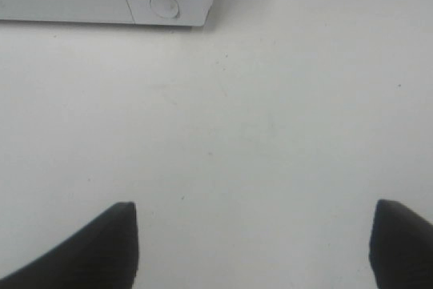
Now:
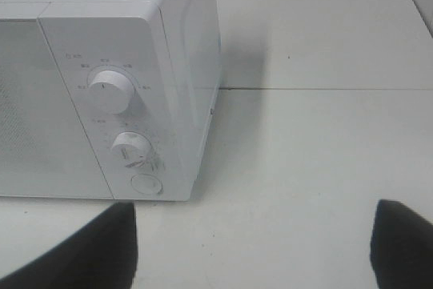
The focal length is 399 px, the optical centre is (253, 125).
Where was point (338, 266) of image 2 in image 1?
[338, 79]
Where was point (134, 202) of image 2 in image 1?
[154, 28]
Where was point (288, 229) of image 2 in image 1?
[295, 52]
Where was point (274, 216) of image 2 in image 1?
[283, 42]
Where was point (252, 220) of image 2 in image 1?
[262, 44]
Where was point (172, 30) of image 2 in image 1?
out of view
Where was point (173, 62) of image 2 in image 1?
out of view
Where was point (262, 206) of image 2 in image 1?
[272, 34]
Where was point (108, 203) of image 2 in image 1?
[129, 29]
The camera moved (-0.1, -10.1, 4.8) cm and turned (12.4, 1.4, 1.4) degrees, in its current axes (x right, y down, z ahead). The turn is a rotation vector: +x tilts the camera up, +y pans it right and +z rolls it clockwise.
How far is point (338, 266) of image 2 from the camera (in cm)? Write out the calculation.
Match in image 1: (338, 79)
Lens distortion: small
Corrected for the turn = (338, 79) rotated by (-12.4, -1.4, -1.4) degrees = (328, 164)
Parallax in y = 164 - 266 = -102 px
Pixels from centre = 164 - 125 = 39 px
Depth = (focal length × move down - pixels from centre × move ahead) / parallax = (399 × (-10.1) - 39 × 4.8) / (-102) = (-4029.9 - 187.2) / (-102) = -4217.1 / (-102) = 41.3 cm
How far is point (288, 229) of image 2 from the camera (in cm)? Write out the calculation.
Match in image 1: (295, 52)
Lens distortion: small
Corrected for the turn = (295, 52) rotated by (-12.4, -1.4, -1.4) degrees = (284, 138)
Parallax in y = 138 - 229 = -91 px
Pixels from centre = 138 - 125 = 13 px
Depth = (focal length × move down - pixels from centre × move ahead) / parallax = (399 × (-10.1) - 13 × 4.8) / (-91) = (-4029.9 - 62.4) / (-91) = -4092.3 / (-91) = 45.0 cm
